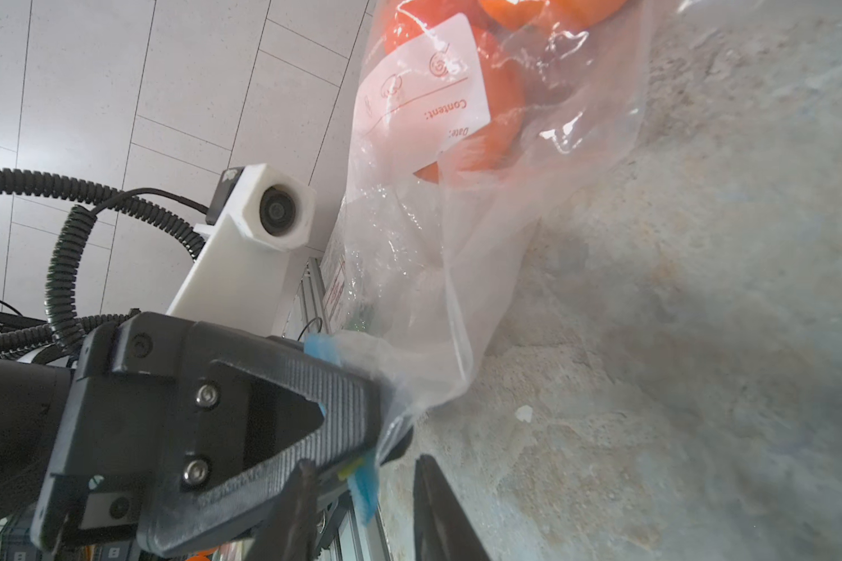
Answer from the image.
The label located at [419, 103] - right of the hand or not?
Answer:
yes
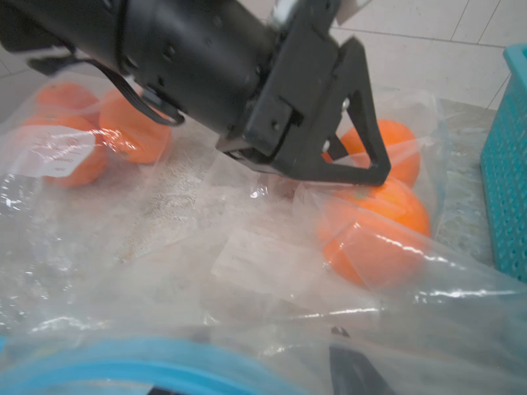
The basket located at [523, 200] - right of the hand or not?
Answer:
yes
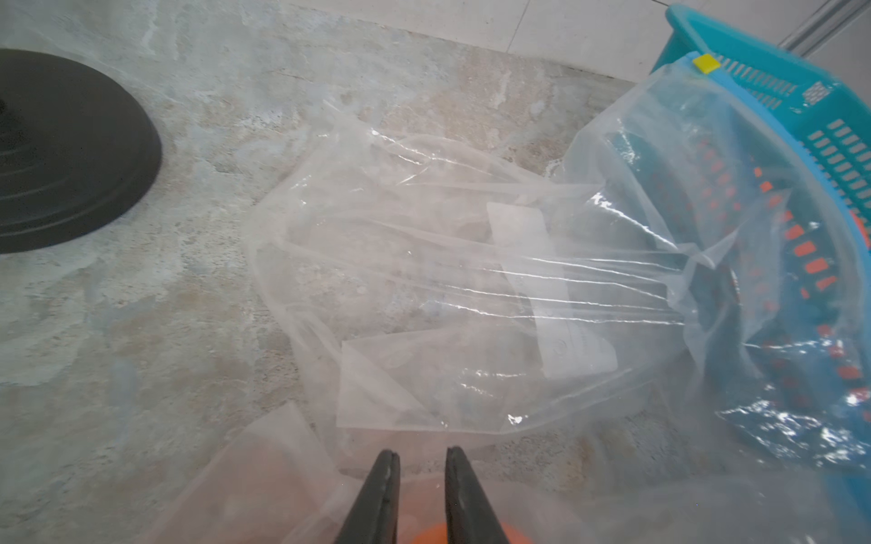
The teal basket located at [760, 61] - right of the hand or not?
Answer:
yes
